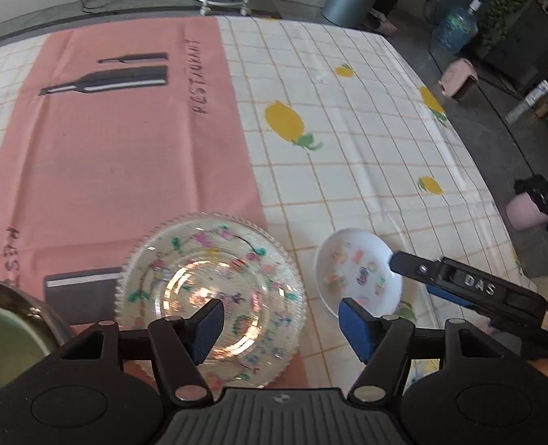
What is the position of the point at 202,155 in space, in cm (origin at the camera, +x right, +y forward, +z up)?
(-7.1, 29.4, 6.8)

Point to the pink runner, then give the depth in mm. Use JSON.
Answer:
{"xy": [116, 156], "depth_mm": 266}

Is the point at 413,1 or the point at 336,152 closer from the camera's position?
the point at 336,152

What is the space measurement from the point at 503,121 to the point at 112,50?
7.571 ft

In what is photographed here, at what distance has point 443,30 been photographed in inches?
68.99

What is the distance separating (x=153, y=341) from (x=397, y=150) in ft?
1.290

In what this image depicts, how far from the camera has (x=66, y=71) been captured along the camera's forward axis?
0.294m

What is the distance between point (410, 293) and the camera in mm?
294

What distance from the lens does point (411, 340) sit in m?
0.081

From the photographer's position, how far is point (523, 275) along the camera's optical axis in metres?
0.384

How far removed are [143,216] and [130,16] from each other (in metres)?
1.269

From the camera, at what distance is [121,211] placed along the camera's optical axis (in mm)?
245

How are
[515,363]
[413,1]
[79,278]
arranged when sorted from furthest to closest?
[413,1], [79,278], [515,363]

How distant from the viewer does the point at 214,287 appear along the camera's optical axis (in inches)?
9.13

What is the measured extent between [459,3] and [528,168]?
1.407 metres

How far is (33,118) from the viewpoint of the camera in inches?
9.98

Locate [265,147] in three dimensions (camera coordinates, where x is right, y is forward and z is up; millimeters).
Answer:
(-9, 321, 81)

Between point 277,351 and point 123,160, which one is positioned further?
point 123,160
